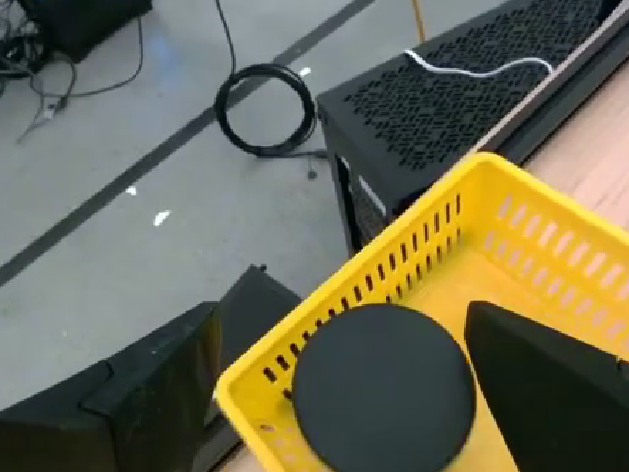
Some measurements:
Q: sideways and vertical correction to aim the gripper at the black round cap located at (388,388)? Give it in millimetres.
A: Right by 12 mm, down by 18 mm.
